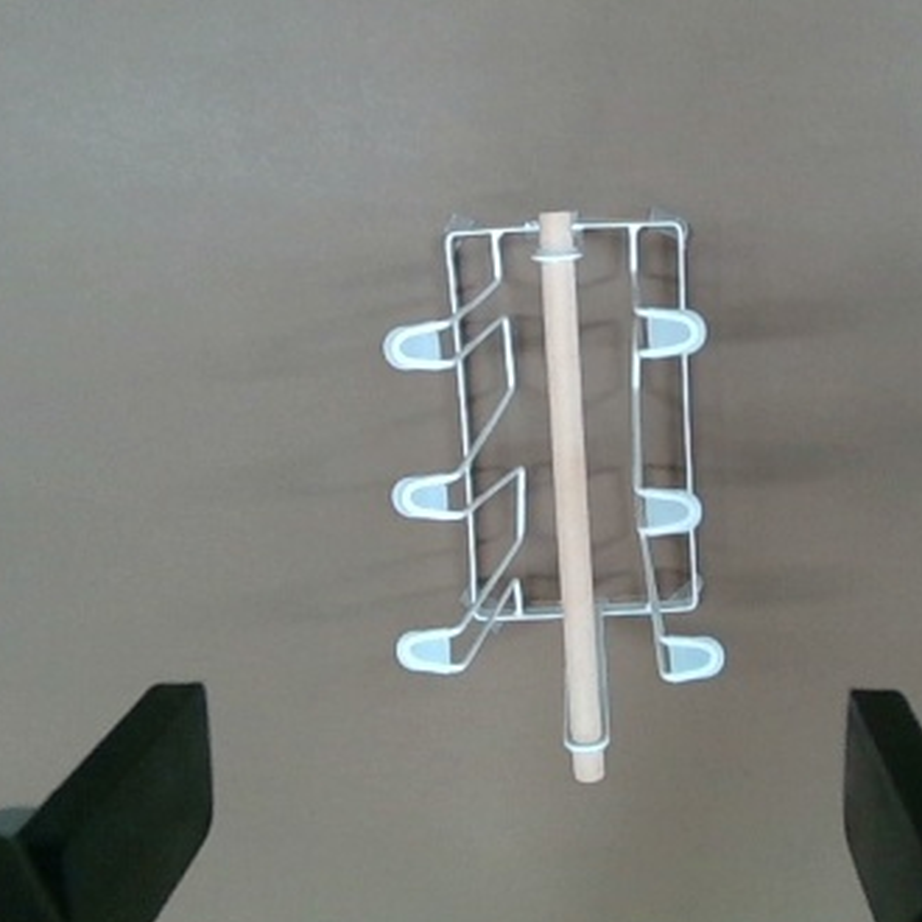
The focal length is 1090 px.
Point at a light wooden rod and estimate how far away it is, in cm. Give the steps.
Pixel: (571, 487)
Edges: (553, 213), (590, 781)
Size in the image = sqrt((590 - 553)^2 + (781 - 213)^2) = 569 px
True size ≈ 25.3 cm
Depth = focal length * true size / size in the image = 1090 * 25.3 / 569 = 48.5 cm
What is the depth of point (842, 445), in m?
0.63
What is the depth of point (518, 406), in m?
0.63
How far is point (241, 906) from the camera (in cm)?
67.7
